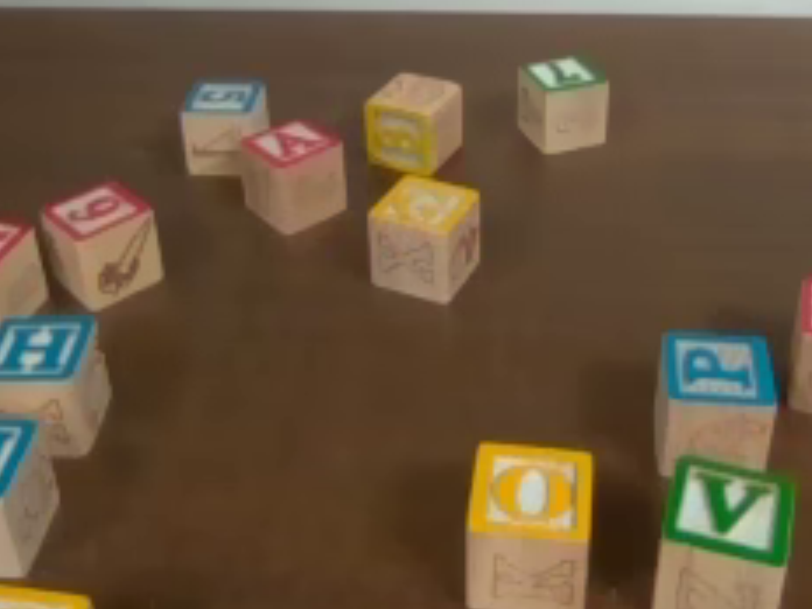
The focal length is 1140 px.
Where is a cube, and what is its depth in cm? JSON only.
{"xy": [533, 481], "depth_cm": 28.8}
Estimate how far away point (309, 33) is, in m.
0.608
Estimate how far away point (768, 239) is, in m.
0.434
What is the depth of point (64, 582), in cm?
30.0
